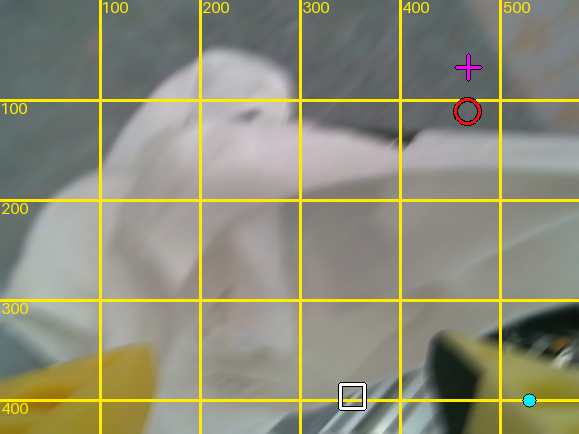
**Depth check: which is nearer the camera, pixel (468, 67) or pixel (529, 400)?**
Pixel (529, 400)

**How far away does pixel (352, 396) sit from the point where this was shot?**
31.9 centimetres

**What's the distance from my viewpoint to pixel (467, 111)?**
50.8 centimetres

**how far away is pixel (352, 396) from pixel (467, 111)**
40.0 centimetres

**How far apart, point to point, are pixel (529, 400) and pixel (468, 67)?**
57.9 centimetres

